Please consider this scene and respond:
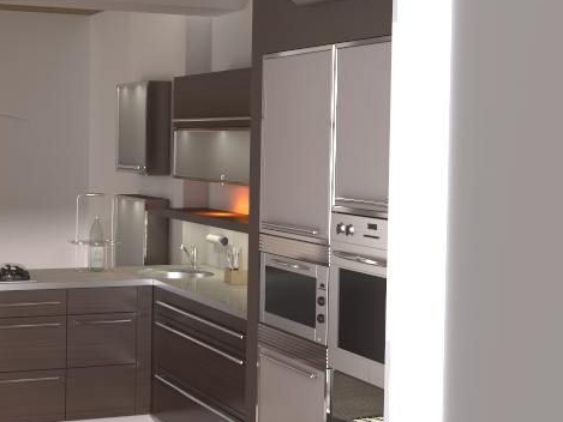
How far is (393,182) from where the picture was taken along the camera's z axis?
102 inches

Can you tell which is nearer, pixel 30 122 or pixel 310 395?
pixel 310 395

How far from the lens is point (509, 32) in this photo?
2.64 metres

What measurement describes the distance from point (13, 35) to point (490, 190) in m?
6.47

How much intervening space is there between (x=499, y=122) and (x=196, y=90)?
345cm

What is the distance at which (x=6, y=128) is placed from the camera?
841 centimetres

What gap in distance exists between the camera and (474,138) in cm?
262

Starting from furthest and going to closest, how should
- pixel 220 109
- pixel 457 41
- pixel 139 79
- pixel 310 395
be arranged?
pixel 139 79
pixel 220 109
pixel 310 395
pixel 457 41

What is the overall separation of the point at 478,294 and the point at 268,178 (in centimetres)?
199

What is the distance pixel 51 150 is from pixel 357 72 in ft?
16.9

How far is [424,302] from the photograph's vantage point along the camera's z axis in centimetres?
261

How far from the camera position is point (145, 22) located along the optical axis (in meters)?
7.09

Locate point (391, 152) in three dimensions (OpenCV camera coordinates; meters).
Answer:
(0.26, -0.14, 2.60)

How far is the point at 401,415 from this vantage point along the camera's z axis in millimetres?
2618

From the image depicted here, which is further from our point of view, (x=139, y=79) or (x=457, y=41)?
(x=139, y=79)

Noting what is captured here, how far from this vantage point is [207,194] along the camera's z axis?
6.59 metres

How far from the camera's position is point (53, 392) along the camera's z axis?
18.5 ft

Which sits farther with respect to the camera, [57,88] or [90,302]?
[57,88]

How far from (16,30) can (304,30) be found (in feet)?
15.7

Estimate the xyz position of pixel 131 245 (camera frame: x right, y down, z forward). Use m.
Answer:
(-0.98, 0.22, 6.92)

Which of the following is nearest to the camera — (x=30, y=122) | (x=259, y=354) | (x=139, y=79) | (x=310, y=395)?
(x=310, y=395)

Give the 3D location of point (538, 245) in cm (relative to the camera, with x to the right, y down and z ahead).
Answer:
(63, 8, 273)

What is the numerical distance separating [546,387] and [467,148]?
0.65 meters
